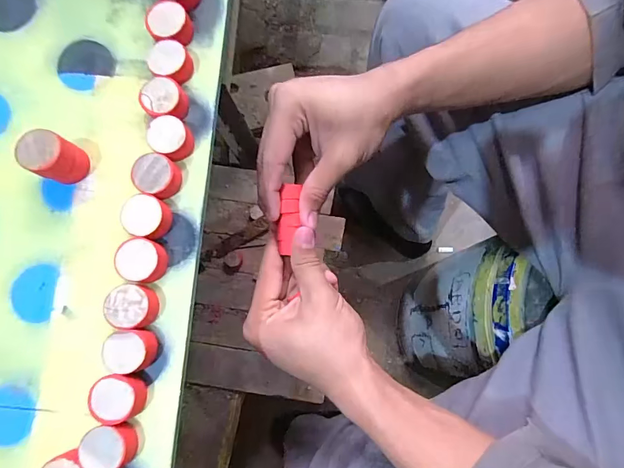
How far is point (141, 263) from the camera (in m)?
0.19
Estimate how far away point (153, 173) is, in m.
0.19
